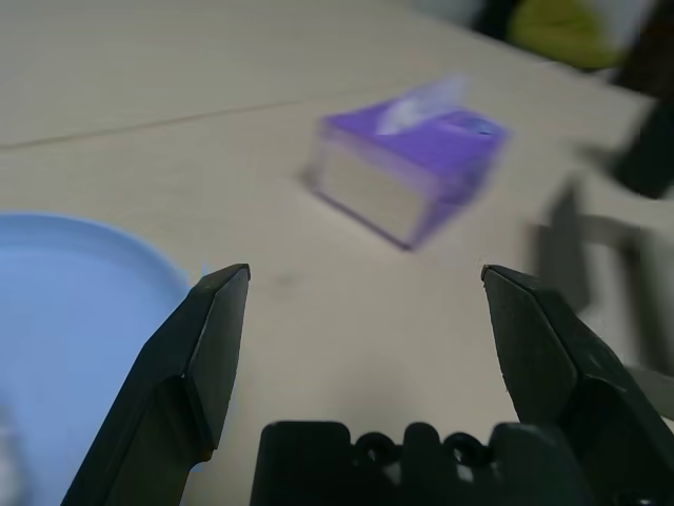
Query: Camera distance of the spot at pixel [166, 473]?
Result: I'd estimate 76 millimeters.
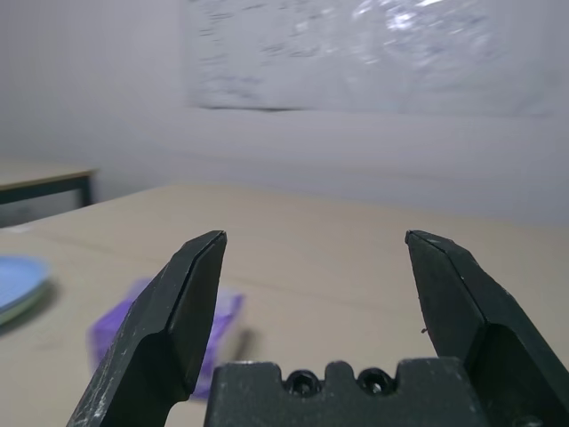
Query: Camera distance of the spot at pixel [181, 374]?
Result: I'd estimate 85 millimeters.
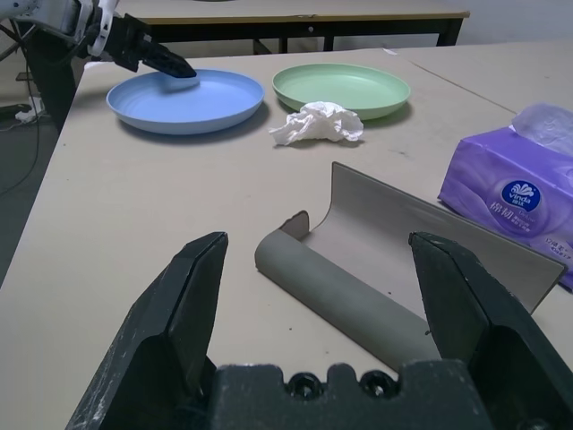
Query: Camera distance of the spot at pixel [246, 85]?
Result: I'd estimate 512 millimeters.
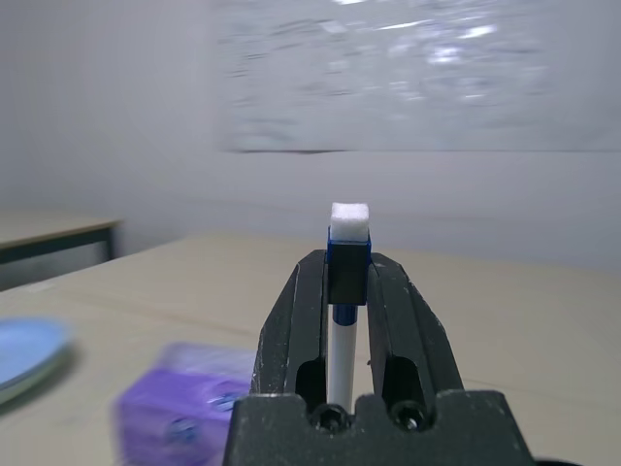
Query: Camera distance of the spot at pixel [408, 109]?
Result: I'd estimate 1229 millimeters.
